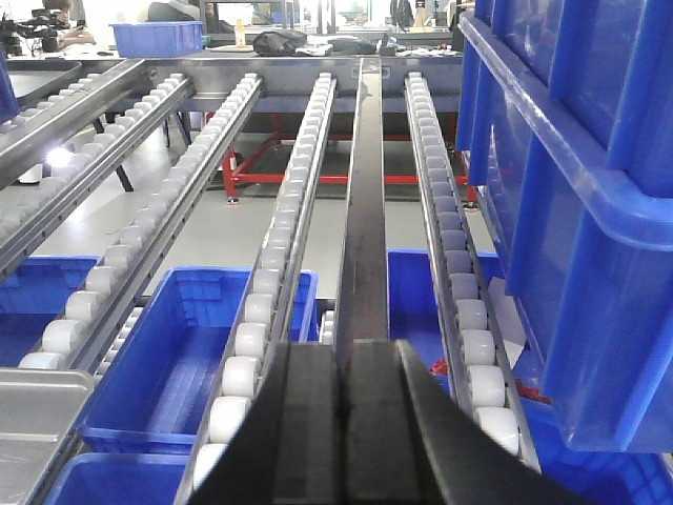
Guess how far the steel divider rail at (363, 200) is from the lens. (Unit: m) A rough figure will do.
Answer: Estimated at 0.55 m.
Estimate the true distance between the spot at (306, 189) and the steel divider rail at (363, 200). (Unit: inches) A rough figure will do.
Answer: Just about 5 in.
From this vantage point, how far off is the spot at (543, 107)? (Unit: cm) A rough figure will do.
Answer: It's about 32 cm away.
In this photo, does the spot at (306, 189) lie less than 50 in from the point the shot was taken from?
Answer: Yep
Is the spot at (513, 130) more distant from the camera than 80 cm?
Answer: Nope
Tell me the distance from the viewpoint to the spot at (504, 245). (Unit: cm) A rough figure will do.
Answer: I'd estimate 47 cm.
